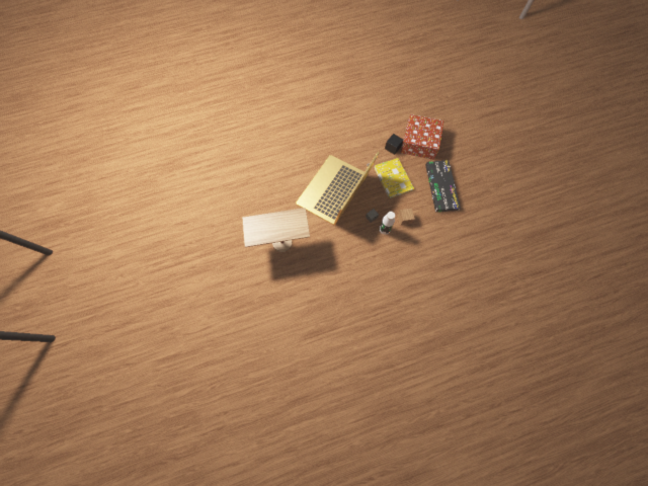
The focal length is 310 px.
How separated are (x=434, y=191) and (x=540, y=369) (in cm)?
80.0

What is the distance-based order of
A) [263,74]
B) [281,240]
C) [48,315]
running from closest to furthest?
[281,240], [48,315], [263,74]

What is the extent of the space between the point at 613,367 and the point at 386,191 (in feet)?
3.568

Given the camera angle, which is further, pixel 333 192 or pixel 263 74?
pixel 263 74

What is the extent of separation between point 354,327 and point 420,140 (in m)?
0.886

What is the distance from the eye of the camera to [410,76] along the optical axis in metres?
1.676

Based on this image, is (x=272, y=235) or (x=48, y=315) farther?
(x=48, y=315)

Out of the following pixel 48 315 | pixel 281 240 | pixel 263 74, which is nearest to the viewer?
pixel 281 240

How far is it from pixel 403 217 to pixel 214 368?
96.9cm

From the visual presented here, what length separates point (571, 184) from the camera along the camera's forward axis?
4.707ft

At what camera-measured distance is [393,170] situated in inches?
57.58

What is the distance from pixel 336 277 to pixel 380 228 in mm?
288

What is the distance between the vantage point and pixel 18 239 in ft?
4.024

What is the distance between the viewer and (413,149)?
1464 mm

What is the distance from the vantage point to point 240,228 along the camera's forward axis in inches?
54.99

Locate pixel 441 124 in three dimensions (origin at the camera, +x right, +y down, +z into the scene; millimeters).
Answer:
(549, -554, 1466)

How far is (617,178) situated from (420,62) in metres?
1.100

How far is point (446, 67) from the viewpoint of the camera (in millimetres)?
1692

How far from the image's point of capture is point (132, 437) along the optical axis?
112.7cm

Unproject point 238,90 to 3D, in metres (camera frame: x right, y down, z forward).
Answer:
(-0.453, -0.807, 1.668)

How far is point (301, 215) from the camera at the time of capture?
1.216 metres

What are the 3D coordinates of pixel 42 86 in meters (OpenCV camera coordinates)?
(-1.530, -0.849, 1.708)
